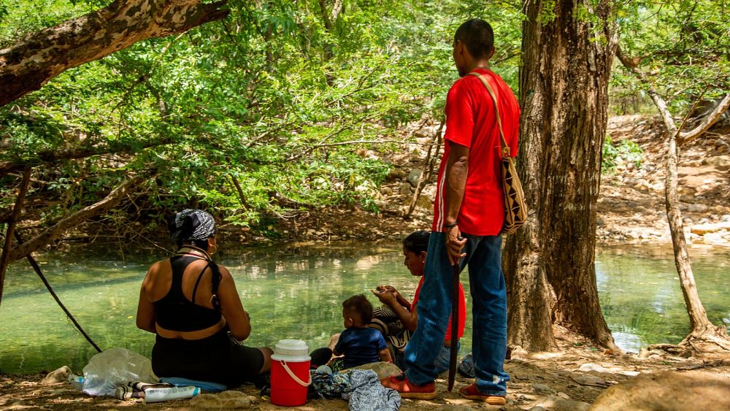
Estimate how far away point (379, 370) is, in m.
3.75
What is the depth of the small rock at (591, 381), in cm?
407.0
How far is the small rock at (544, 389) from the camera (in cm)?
378.1
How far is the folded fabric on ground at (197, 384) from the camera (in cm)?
343.8
